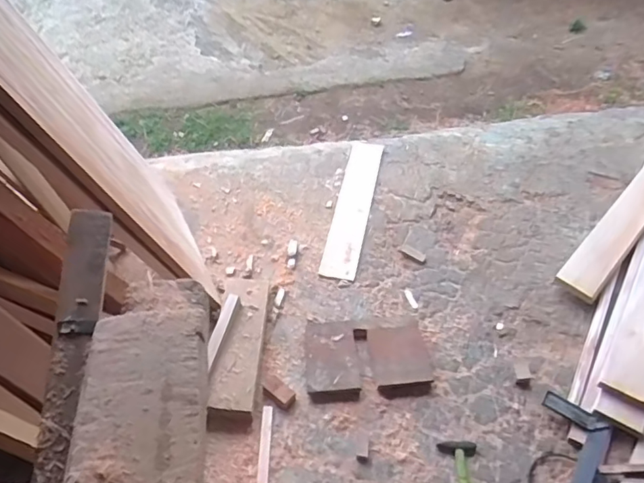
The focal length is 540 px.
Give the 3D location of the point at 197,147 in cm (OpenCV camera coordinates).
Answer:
(-49.7, -37.8, 214.3)

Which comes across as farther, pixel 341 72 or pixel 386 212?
pixel 341 72

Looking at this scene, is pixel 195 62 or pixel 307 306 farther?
pixel 195 62

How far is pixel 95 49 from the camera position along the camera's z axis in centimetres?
256.4

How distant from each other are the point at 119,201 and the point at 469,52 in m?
2.01

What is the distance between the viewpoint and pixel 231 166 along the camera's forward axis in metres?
1.89

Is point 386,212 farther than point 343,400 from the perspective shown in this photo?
Yes

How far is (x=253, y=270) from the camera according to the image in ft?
5.21

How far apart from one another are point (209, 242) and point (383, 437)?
0.78 meters

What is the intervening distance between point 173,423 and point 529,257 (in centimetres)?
131.2

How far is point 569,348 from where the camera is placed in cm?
142.7

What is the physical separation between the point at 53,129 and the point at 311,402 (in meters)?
0.83

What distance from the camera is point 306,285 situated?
1551 millimetres

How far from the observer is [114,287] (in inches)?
55.39

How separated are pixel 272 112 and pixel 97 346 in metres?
1.71

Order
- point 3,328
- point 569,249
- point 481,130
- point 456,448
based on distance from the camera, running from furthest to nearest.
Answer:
point 481,130 > point 569,249 > point 456,448 > point 3,328

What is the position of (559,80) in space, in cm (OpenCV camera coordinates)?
(106.3, -71.9, 239.6)

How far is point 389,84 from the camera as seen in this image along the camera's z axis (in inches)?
89.79

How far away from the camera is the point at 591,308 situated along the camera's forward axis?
148.7cm

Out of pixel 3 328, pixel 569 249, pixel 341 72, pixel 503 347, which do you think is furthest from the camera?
pixel 341 72

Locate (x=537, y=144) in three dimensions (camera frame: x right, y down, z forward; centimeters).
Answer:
(78.1, -35.2, 194.2)

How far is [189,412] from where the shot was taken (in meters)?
0.60

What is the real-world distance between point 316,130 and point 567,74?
1215mm
